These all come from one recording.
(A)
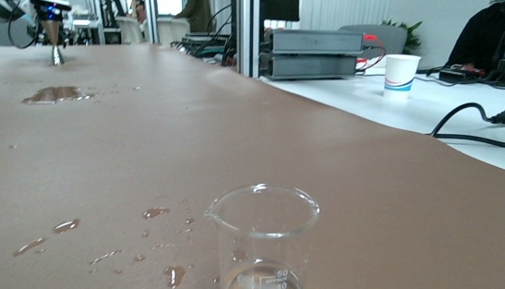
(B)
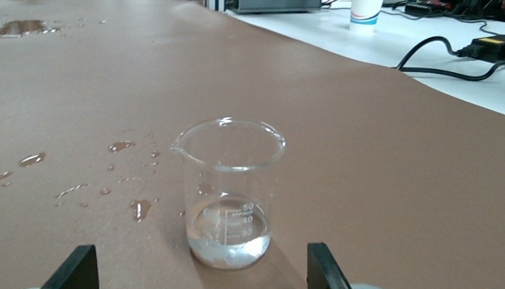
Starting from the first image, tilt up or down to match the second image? down
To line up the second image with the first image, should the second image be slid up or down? down
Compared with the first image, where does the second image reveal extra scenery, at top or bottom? bottom
